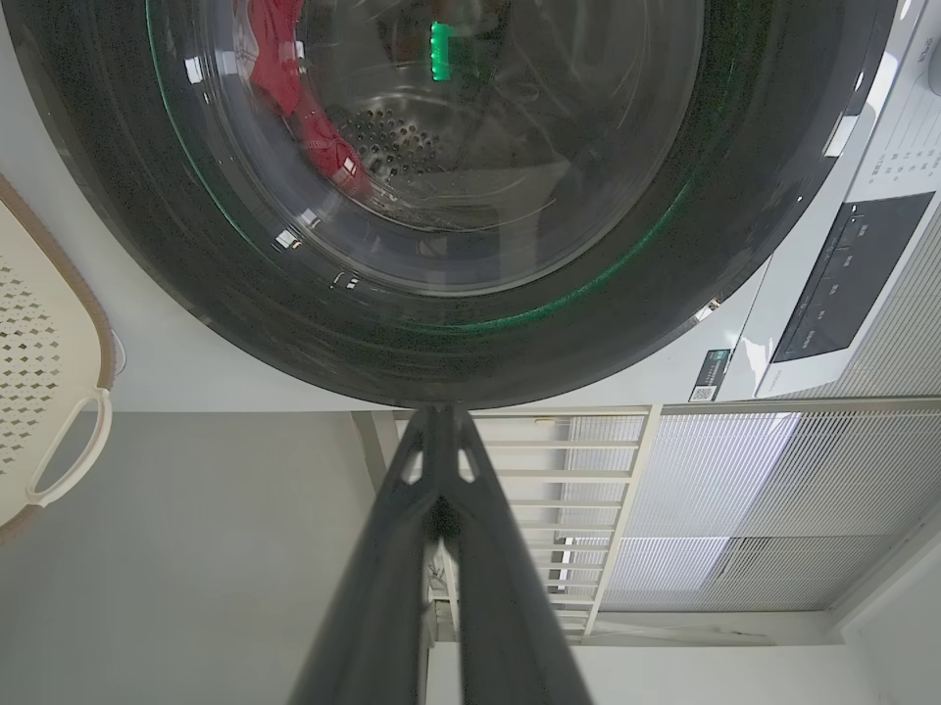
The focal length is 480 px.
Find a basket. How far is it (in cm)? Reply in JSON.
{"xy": [9, 323], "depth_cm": 42.3}
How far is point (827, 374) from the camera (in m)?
0.476
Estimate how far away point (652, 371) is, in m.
0.461
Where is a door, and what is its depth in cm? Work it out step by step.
Position in the image: (135, 246)
Edges: (91, 204), (809, 204)
Apparent size = 809 - 91 = 718 px
Real size ≈ 49.9 cm
Depth = focal length * real size / apparent size = 480 * 49.9 / 718 = 33.4 cm
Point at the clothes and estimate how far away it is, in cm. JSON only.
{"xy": [281, 59], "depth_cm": 35.4}
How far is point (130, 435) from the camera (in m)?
0.680
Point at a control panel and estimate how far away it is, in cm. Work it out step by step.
Position in the image: (850, 273)
Edges: (801, 358), (889, 198)
Apparent size = sqrt((889 - 801)^2 + (358 - 198)^2) = 183 px
Real size ≈ 15.5 cm
Depth = focal length * real size / apparent size = 480 * 15.5 / 183 = 40.7 cm
